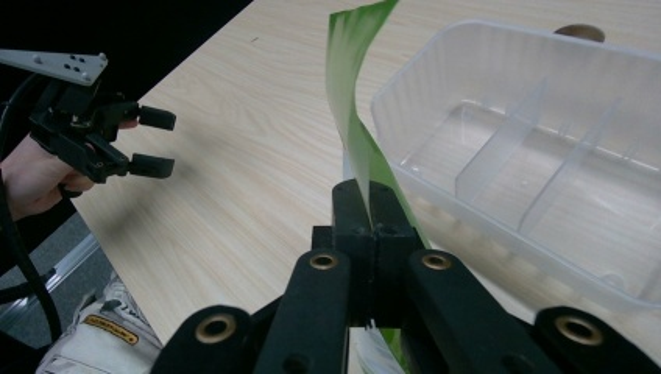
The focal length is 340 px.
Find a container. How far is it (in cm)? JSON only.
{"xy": [516, 111], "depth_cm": 27.0}
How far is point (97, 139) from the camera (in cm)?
33.2
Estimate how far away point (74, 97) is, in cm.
31.7
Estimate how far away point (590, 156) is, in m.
0.29
